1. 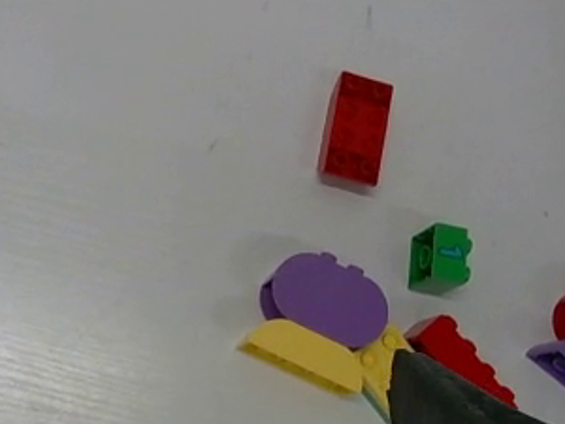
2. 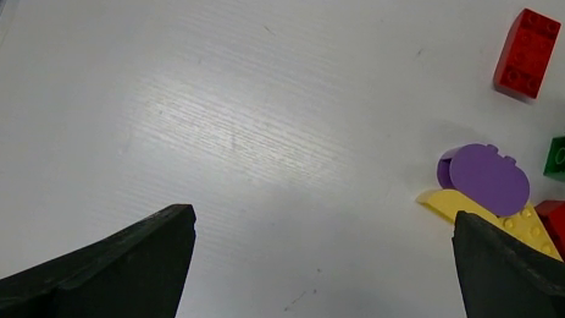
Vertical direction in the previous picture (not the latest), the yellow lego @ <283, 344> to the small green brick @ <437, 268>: up.
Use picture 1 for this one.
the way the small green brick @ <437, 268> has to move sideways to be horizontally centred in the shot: left.
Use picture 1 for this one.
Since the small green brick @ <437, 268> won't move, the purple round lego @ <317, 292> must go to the right in the image to meet it.
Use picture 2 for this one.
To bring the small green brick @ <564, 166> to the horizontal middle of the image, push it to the left.
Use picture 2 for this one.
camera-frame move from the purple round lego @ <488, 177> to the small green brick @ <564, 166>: 2.6 inches to the right, 0.3 inches up and 0.9 inches forward
